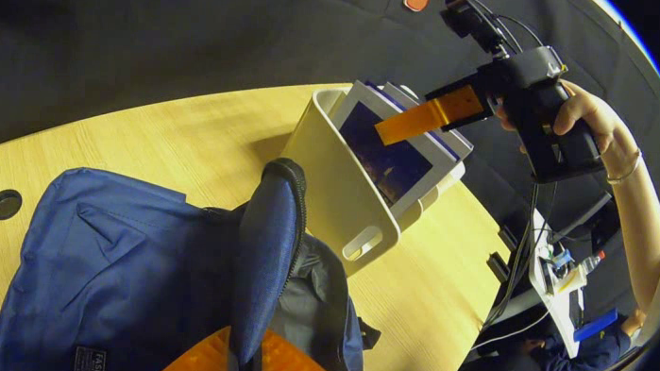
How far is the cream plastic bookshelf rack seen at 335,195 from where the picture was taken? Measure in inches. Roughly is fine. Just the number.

17

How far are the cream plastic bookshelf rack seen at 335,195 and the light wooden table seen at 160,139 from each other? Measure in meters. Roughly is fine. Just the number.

0.32

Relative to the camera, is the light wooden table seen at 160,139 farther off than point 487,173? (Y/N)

N

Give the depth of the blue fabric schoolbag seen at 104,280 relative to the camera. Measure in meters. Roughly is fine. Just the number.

0.20

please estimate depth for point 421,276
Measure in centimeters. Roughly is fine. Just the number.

55

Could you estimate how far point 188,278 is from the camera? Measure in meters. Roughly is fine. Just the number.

0.26

